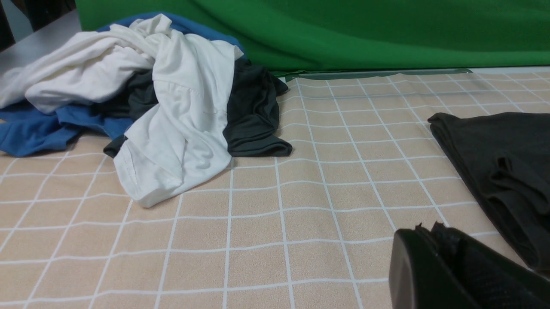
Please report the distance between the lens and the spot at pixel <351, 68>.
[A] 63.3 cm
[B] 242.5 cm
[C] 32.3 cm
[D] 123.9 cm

A

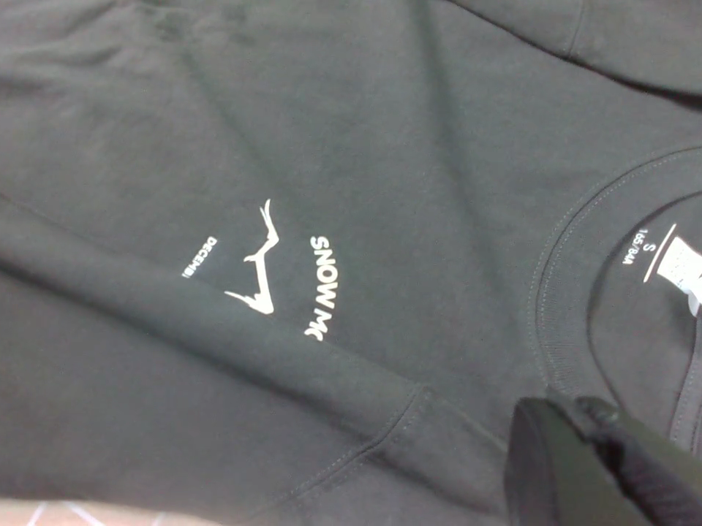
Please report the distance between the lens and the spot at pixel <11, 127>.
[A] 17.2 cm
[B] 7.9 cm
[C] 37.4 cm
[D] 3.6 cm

C

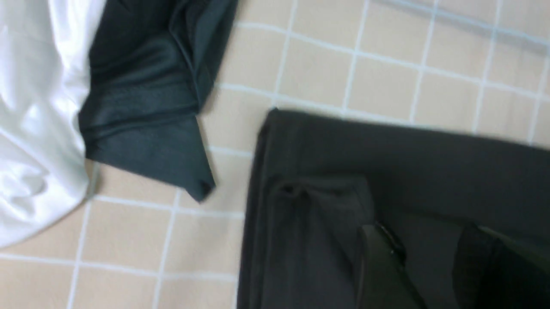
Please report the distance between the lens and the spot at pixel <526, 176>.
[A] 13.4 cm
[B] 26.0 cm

B

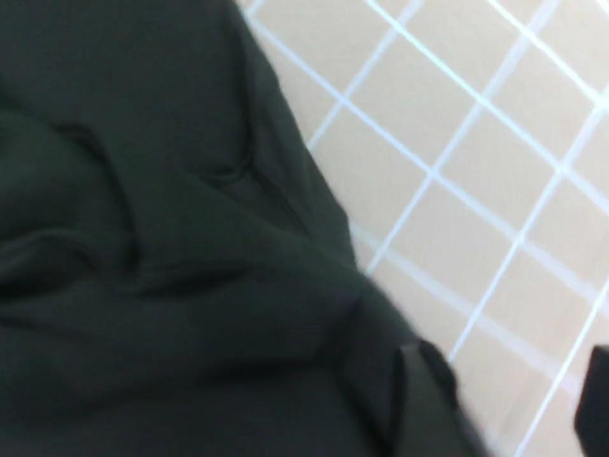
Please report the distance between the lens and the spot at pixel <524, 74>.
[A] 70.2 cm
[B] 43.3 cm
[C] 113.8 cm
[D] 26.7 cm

D

